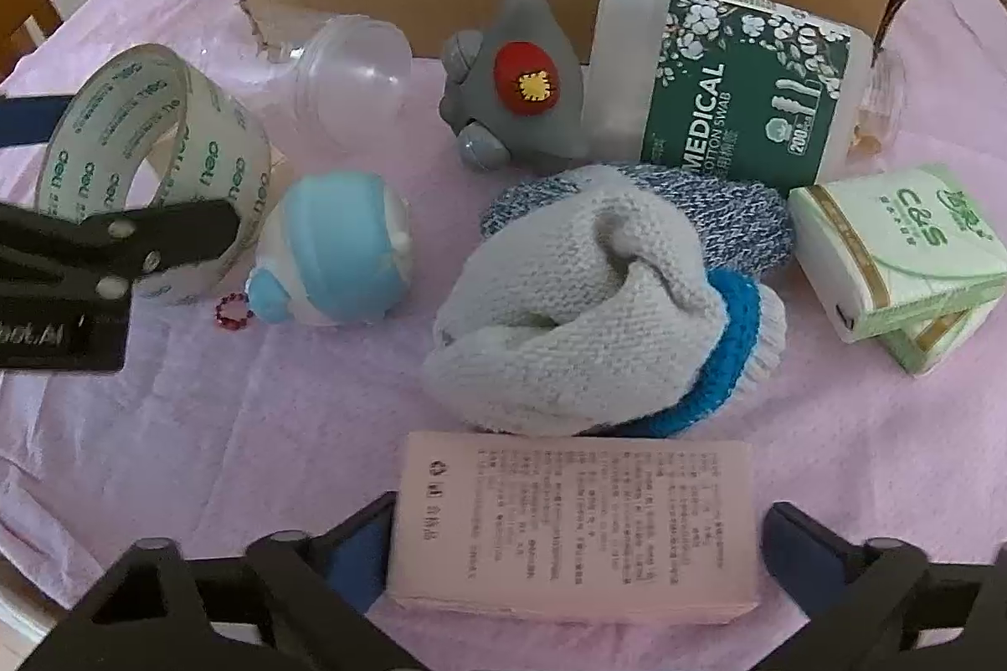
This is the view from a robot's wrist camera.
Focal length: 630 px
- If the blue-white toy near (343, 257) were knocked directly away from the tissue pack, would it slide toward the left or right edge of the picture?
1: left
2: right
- 1: left
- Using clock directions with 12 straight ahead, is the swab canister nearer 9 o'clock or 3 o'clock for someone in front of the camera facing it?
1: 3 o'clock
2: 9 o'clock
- 2: 9 o'clock
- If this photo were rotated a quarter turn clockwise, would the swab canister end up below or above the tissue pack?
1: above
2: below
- 1: above
